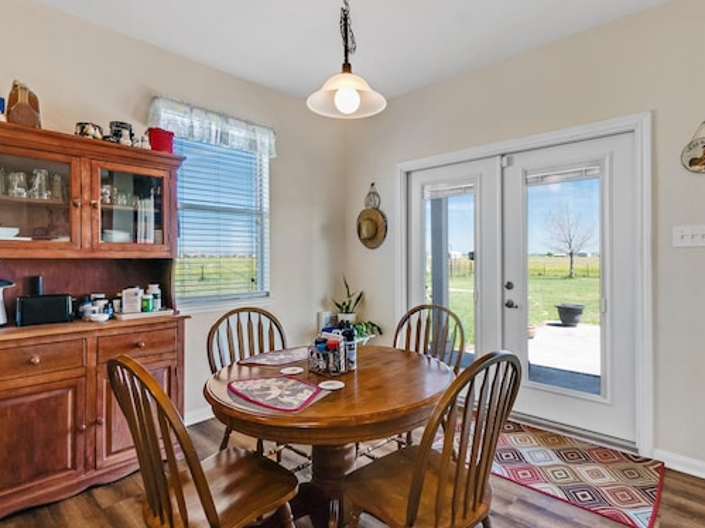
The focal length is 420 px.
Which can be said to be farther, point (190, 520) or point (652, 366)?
point (652, 366)

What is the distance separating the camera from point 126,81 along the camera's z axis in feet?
9.29

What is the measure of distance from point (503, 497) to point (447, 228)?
6.70 feet

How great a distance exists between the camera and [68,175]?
2.31m

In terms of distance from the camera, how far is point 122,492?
7.38 feet

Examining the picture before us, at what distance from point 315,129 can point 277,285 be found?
1.50 meters

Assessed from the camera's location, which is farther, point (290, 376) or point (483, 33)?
point (483, 33)

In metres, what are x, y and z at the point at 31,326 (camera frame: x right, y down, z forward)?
(-1.60, 0.32, 2.19)

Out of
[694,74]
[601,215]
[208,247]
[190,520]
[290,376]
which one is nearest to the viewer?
[190,520]

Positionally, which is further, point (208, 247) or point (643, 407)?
point (208, 247)

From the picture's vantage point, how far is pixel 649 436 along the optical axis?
2390 mm

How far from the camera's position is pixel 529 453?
2520mm

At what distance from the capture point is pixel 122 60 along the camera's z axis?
111 inches

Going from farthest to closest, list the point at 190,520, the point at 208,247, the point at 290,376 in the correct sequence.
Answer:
the point at 208,247 > the point at 290,376 > the point at 190,520

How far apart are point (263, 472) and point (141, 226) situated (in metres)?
1.72

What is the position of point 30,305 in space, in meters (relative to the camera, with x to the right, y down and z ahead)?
(-1.64, 0.21, 2.23)

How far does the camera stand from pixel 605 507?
1.95 metres

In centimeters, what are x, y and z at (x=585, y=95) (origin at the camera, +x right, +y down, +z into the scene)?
(153, -110, 265)

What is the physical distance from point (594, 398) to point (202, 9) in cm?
344

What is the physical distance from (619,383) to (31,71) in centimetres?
398

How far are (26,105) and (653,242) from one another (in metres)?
3.48

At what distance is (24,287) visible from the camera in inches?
95.0

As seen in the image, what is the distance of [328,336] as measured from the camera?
190 cm
